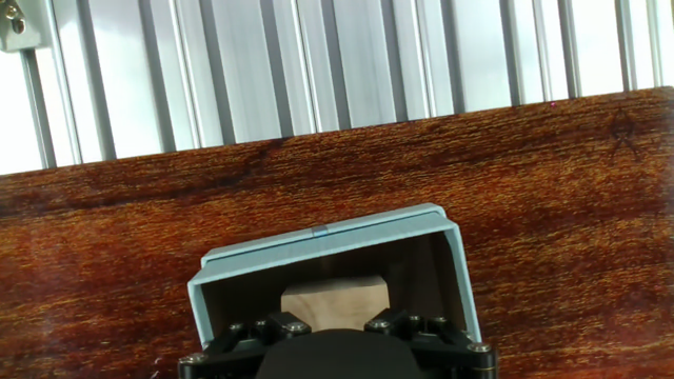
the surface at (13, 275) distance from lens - 32.7 centimetres
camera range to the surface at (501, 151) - 33.4 centimetres
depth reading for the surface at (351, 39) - 32.6 centimetres
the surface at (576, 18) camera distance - 33.0 centimetres
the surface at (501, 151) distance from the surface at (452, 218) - 5.8 centimetres
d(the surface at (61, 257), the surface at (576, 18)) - 39.1 centimetres
